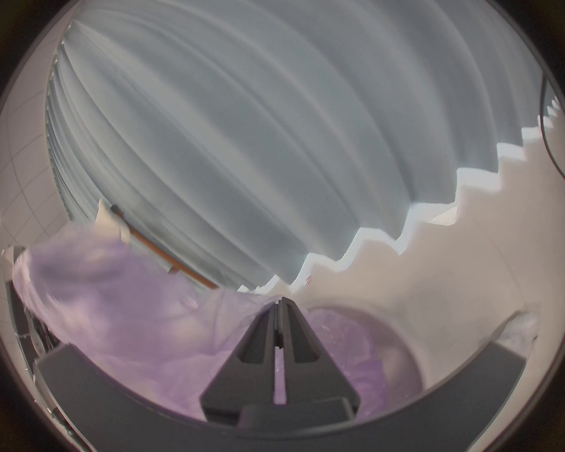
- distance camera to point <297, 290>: 53 cm
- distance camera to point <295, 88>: 22 cm
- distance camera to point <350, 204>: 43 cm
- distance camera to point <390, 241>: 37 cm
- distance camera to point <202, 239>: 56 cm
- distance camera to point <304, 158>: 37 cm
